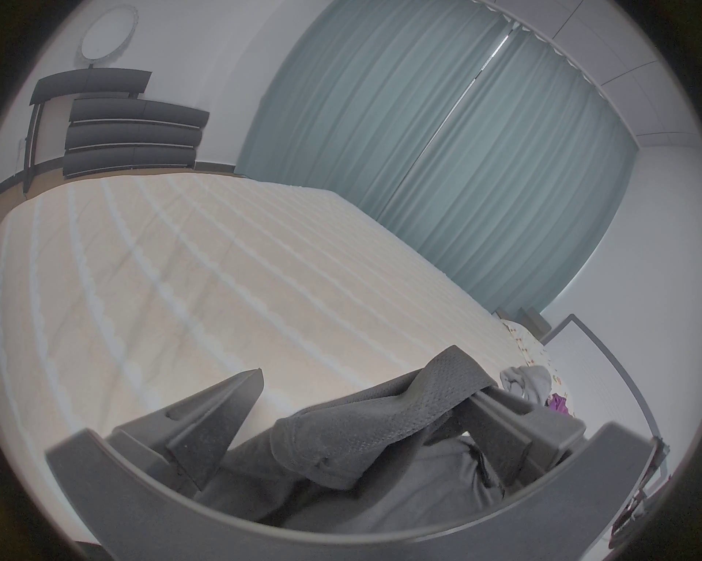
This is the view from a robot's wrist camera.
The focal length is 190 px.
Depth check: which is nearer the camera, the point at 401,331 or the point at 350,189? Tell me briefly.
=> Closer: the point at 401,331
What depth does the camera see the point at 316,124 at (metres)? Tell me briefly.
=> 1.3 m from the camera.
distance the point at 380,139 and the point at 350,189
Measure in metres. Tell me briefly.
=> About 0.5 m, straight-line.
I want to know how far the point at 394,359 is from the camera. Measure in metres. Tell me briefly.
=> About 0.3 m.
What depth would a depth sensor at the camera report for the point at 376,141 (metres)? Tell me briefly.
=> It's about 1.2 m away.
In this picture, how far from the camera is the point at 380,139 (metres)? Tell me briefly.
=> 1.2 m.
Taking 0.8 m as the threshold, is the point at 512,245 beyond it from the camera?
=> Yes
